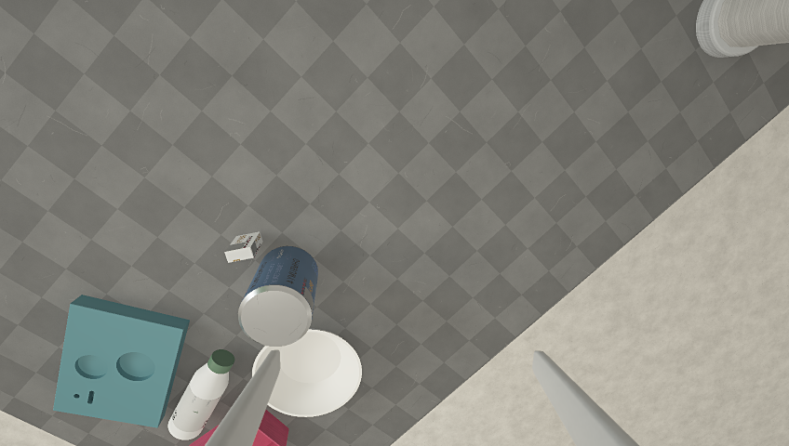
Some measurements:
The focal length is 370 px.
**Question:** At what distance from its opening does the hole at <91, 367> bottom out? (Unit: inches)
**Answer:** 0.2

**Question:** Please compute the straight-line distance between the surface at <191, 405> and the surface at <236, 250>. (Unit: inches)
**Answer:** 9.2

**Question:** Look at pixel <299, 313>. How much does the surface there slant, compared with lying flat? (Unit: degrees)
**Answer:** 0

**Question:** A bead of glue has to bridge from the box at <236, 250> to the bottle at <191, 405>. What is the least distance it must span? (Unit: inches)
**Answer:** 5.8

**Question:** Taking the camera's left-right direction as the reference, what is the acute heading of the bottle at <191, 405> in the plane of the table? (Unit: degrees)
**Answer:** 59

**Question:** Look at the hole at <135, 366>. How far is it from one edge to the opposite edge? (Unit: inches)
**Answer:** 1.8

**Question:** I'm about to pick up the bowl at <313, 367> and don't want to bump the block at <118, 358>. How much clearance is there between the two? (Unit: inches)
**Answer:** 3.8

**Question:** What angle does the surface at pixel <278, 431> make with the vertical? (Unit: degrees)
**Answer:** 0

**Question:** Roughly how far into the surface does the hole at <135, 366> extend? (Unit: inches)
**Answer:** 0.3

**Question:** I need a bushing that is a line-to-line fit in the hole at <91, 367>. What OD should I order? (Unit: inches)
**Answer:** 1.5

